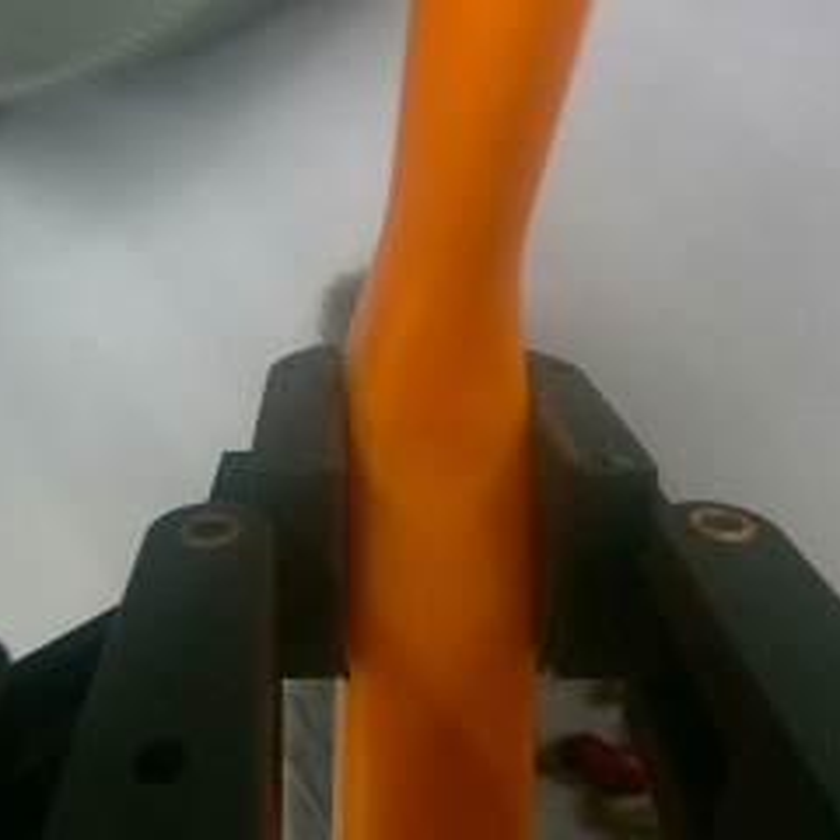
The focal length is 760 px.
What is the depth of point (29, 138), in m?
0.19
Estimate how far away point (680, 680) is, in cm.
6.7
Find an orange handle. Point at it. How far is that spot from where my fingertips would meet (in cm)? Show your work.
Where the fingertips would meet: at (423, 464), depth ≈ 11.2 cm
Orange handle: at (432, 782), depth ≈ 7.7 cm
Forward = object depth - fingertip depth = 7.7 - 11.2 = -3.5 cm
Right of the fingertips ≈ -0.2 cm
Down from the fingertips ≈ 3.0 cm
Distance = √(forward² + right² + down²) = √((-3.5)² + (-0.2)² + 3.0²) = 4.6 cm
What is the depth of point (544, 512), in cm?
8.0
